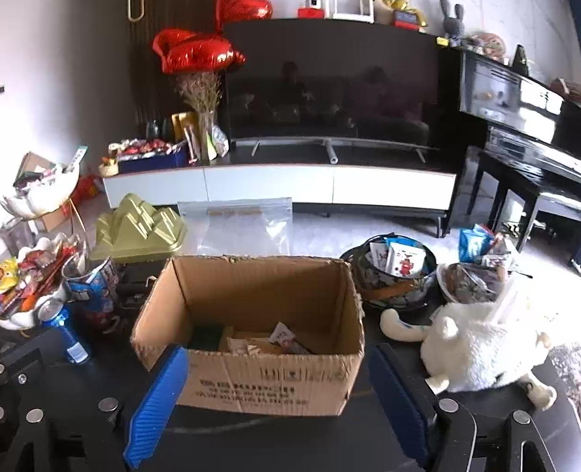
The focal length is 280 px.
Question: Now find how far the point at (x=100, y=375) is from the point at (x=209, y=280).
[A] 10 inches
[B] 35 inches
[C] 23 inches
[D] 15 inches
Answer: A

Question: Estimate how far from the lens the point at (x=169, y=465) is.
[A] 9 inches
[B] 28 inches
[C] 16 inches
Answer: A

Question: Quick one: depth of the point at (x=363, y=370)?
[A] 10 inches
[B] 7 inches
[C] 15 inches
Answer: C

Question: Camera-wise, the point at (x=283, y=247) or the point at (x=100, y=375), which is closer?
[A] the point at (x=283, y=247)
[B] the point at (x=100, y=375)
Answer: B

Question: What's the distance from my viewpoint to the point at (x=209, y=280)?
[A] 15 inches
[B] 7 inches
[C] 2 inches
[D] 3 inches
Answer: A

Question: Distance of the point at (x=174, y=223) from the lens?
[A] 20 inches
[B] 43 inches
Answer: A

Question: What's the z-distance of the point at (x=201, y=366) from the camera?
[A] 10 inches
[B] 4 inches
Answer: A

